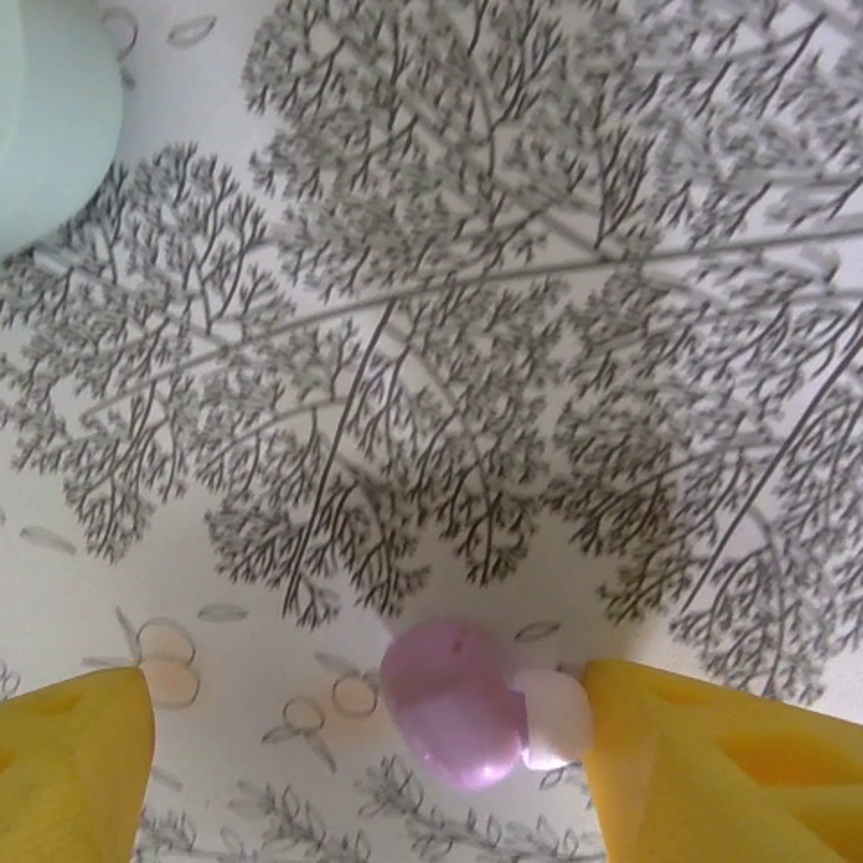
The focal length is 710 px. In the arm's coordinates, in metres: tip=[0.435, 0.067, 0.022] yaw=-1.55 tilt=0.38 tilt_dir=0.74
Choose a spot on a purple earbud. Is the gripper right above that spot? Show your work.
Purple earbud: pixel (459, 707)
Spot straight below the gripper: (372, 684)
Offset right in the picture ≈ 0.012 m
Offset up in the picture ≈ 0.003 m
Picture right, in the arm's axes = (cos(yaw), sin(yaw)) = (cos(-1.55), sin(-1.55)) = (0.021, -1.000)
Picture up, in the arm's axes = (-sin(yaw), cos(yaw)) = (1.000, 0.021)
Move = offset right * picture right + offset up * picture up = 0.012 * (0.021, -1.000) + 0.003 * (1.000, 0.021) = (0.003, -0.012) m
New position = tip + move = (0.435, 0.067) + (0.003, -0.012) = (0.438, 0.055) m
Length of the move = sqrt(0.003^2 + (-0.012)^2) = 0.012 m
Lined up (within 0.02 m)? 0.012 < 0.02, so yes
